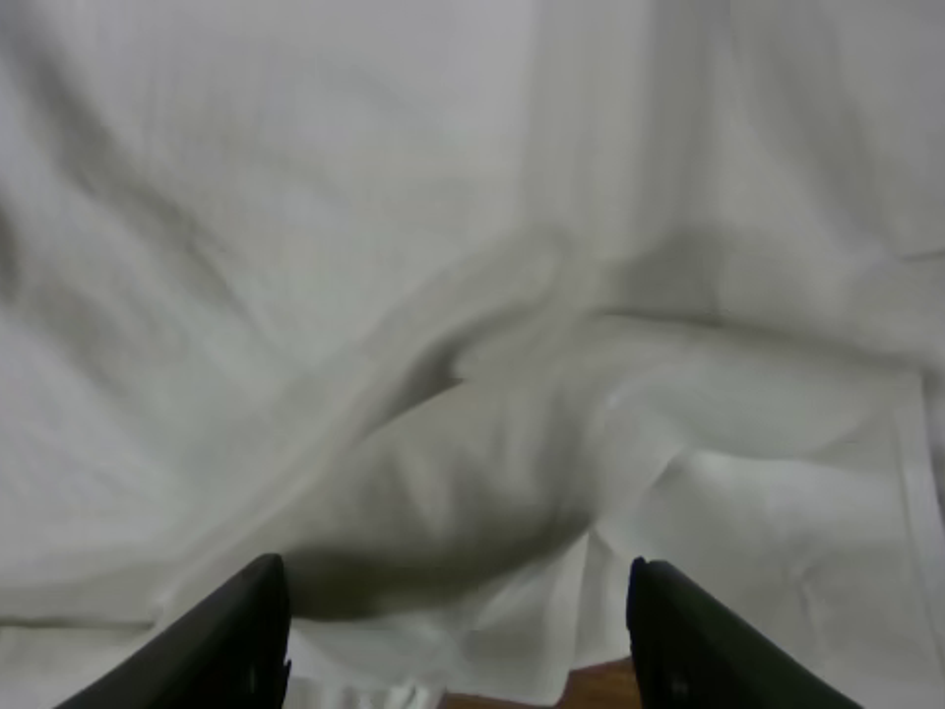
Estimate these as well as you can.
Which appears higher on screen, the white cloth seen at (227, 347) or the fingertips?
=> In the image, the white cloth seen at (227, 347) appears higher than the fingertips.
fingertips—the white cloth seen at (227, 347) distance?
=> Estimated at 3.4 inches.
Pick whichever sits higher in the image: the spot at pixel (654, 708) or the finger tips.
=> The finger tips are higher in the image.
